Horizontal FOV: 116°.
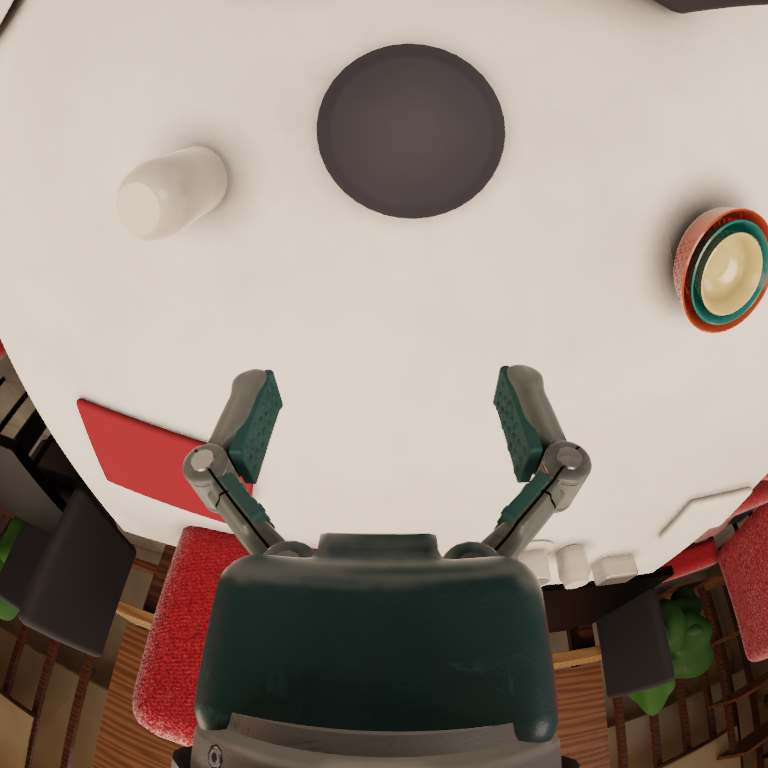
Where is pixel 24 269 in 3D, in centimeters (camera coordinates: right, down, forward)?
(-47.4, -15.1, 32.3)

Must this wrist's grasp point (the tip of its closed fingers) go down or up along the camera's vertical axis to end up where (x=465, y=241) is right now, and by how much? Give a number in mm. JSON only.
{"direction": "up", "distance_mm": 124}

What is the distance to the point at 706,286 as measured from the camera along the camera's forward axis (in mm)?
281

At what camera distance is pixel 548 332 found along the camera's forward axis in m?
0.36

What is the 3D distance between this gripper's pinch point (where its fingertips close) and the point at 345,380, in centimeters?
30.4

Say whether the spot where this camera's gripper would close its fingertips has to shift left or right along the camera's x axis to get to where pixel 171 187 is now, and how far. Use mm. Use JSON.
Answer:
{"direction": "left", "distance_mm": 144}

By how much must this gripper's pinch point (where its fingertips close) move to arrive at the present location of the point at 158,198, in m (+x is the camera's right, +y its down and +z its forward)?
(-0.151, -0.123, 0.080)

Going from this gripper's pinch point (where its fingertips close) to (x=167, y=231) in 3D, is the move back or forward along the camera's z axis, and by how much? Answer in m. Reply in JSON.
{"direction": "forward", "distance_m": 0.105}

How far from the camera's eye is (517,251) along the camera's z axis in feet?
1.02

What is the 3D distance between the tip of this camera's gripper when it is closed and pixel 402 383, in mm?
300

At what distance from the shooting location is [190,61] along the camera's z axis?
0.20 metres

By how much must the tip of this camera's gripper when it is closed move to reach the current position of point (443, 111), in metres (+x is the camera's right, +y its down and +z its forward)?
(0.042, -0.195, 0.101)

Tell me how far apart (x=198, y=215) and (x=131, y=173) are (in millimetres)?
69

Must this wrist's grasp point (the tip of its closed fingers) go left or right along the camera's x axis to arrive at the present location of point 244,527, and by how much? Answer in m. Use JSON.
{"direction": "left", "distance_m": 0.031}

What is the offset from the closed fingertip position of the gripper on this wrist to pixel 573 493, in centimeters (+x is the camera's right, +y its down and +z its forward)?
(4.7, 2.7, -3.6)

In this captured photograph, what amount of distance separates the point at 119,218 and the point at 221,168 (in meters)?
0.10

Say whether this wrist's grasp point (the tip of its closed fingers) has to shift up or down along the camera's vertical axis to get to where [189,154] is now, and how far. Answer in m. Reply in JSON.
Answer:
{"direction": "up", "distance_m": 0.177}

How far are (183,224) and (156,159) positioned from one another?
0.180 feet

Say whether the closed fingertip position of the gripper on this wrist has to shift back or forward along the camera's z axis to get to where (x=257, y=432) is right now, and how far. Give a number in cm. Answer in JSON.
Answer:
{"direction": "back", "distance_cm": 1.7}

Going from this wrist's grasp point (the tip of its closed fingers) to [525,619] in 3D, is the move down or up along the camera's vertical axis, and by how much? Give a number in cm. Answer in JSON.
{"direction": "down", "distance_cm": 3.6}
